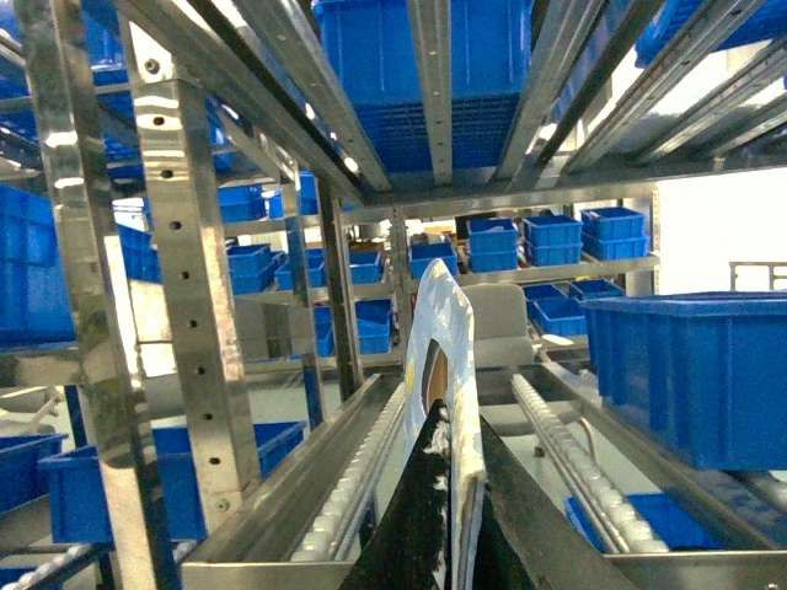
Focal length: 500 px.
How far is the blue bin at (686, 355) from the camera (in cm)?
54.2
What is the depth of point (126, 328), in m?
0.512
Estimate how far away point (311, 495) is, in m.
0.660
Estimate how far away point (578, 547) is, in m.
0.062
